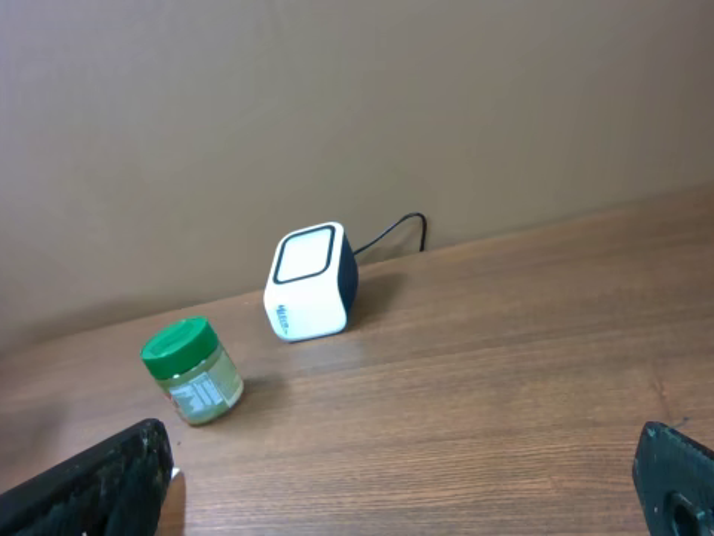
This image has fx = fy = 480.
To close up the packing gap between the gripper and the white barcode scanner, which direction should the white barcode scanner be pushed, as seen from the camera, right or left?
Right
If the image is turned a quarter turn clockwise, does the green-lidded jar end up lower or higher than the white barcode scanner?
Higher
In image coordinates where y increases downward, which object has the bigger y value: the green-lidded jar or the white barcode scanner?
The green-lidded jar
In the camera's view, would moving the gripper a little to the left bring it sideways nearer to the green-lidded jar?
Yes
